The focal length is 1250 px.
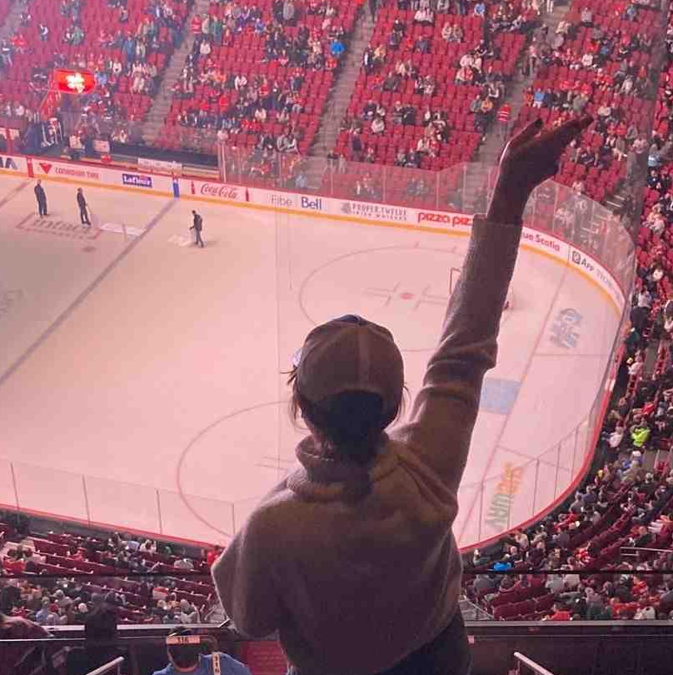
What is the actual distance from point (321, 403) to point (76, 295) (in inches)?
773

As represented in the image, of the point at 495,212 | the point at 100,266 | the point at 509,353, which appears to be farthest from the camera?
the point at 100,266

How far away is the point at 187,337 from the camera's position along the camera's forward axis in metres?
19.7

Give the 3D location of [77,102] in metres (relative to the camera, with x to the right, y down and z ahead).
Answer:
(-5.60, -5.08, 26.82)

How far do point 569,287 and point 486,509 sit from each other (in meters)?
4.98

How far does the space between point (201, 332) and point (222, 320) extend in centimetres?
50

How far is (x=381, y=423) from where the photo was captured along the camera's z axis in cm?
205

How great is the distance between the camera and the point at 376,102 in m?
23.6

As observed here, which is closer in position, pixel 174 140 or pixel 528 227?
pixel 528 227

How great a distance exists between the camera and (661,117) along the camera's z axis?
2206 centimetres

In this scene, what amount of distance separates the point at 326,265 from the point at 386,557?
19.1 meters

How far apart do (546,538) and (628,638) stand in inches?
384

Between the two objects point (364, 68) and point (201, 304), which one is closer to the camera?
point (201, 304)

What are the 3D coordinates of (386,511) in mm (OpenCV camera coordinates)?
(82, 288, 2082)

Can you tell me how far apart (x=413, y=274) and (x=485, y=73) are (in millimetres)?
4308

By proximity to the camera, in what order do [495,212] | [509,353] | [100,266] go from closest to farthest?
[495,212] < [509,353] < [100,266]

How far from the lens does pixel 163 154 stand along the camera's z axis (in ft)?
81.5

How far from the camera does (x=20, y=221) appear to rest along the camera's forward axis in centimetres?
2391

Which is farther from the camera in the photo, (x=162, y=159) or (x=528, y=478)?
(x=162, y=159)

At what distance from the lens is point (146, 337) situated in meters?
19.8

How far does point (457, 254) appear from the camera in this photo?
2067cm

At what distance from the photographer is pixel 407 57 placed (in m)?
24.0

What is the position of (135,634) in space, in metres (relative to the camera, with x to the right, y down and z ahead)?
(-0.57, 0.85, 3.58)
